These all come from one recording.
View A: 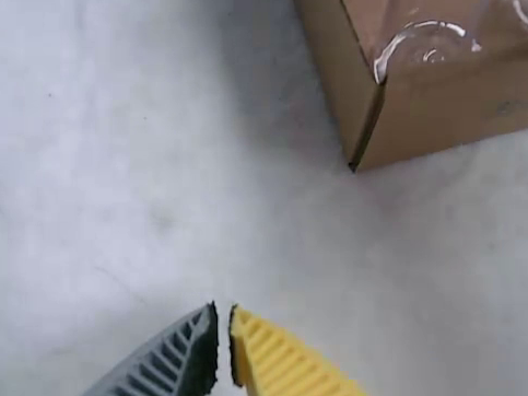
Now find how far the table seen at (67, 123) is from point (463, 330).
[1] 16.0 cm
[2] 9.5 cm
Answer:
[1] 16.0 cm
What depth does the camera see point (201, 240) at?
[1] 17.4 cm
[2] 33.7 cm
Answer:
[1] 17.4 cm
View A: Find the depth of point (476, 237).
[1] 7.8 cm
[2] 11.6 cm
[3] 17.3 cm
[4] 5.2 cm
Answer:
[3] 17.3 cm
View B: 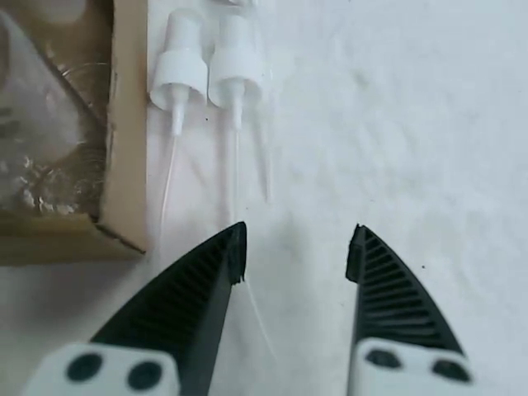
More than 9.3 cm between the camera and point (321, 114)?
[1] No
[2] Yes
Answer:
[2] Yes
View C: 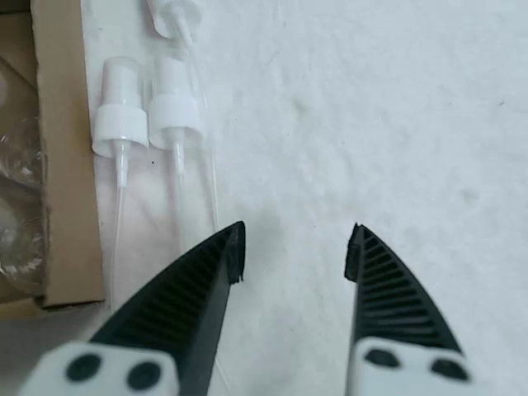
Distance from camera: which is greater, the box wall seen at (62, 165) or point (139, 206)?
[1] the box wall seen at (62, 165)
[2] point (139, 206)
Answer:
[2] point (139, 206)
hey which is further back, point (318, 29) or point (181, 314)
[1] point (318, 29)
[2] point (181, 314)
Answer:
[1] point (318, 29)
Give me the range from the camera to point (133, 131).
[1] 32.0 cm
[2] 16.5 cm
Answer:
[2] 16.5 cm
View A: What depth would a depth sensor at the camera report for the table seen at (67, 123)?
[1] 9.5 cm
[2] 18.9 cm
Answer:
[2] 18.9 cm
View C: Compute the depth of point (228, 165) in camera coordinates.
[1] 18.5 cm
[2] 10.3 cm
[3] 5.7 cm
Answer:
[1] 18.5 cm
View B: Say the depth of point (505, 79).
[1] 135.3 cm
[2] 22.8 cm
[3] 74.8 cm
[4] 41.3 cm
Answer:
[2] 22.8 cm
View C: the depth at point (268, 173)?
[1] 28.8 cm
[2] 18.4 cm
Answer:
[2] 18.4 cm
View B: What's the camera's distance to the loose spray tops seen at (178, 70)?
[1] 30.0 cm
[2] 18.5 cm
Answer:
[2] 18.5 cm
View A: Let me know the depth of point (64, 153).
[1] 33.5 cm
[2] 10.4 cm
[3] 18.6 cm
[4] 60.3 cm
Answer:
[3] 18.6 cm
